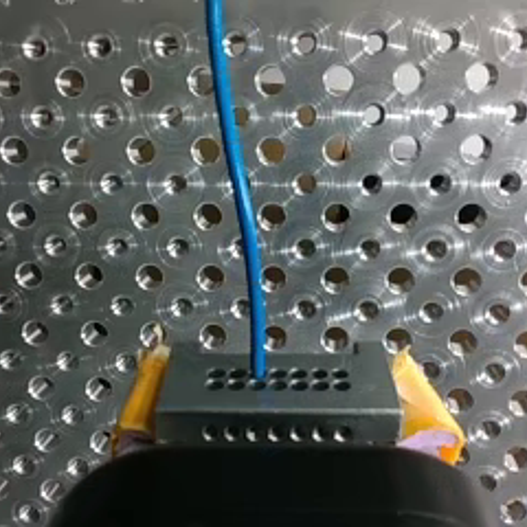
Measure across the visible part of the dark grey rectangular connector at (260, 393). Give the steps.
Actual size ≈ 3.9 cm
Edges: (163, 393), (396, 393)
Size in the image = 396 - 163 = 233 px
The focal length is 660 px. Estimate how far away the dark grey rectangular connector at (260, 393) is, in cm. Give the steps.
Distance from the camera = focal length × actual size / size in the image = 660 × 3.9 / 233 = 11.0 cm
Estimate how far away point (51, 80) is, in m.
0.199
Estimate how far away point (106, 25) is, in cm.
19.4
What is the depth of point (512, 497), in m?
0.223
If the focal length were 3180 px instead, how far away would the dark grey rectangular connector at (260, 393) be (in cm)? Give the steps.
Distance from the camera = focal length × actual size / size in the image = 3180 × 3.9 / 233 = 53.2 cm
